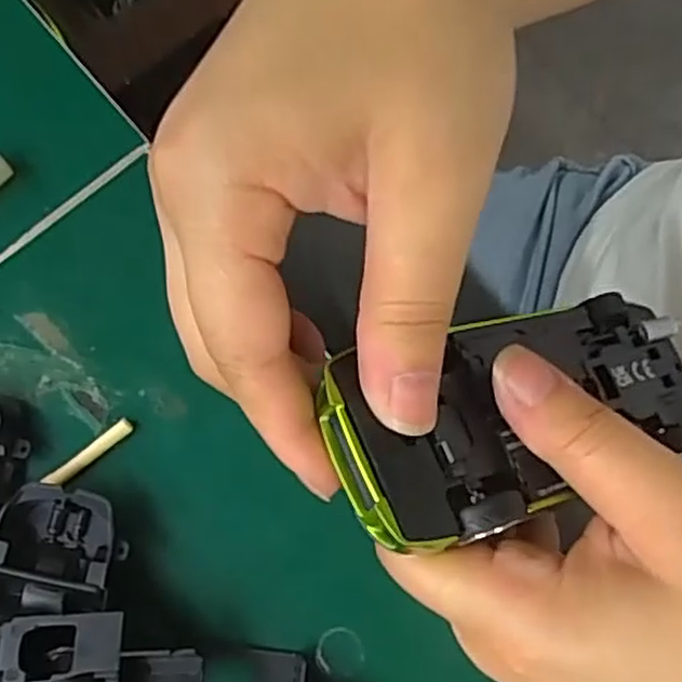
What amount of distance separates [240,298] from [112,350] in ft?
0.396

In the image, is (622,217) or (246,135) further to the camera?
(622,217)

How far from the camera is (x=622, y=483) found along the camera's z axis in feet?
0.562

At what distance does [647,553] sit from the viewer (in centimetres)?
16.7

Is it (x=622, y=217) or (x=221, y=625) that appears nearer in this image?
(x=221, y=625)

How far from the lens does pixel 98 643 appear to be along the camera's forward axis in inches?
8.00

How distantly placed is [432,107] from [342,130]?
1.8 cm

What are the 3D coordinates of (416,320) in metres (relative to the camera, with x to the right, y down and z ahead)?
(0.016, -0.004, 0.161)

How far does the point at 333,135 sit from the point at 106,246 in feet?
0.485

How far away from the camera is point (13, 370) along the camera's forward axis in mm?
256

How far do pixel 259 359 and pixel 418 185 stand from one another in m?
0.048

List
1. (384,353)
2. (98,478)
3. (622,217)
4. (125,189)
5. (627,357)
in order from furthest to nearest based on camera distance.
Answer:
(622,217) > (125,189) > (98,478) > (627,357) > (384,353)

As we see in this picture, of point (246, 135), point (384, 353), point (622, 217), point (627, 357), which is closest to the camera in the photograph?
point (246, 135)

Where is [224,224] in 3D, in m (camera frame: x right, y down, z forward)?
(-0.023, -0.022, 0.148)

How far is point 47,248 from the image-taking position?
270 mm

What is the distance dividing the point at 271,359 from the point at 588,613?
0.091 metres

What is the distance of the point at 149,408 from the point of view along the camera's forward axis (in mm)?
254

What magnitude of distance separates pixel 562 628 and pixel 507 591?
0.56 inches

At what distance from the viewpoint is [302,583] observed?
23.6 centimetres

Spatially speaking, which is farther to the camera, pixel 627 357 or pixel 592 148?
pixel 592 148

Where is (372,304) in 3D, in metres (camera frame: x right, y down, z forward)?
(0.006, -0.007, 0.162)

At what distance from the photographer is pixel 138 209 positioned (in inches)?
10.72

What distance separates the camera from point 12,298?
0.264 m
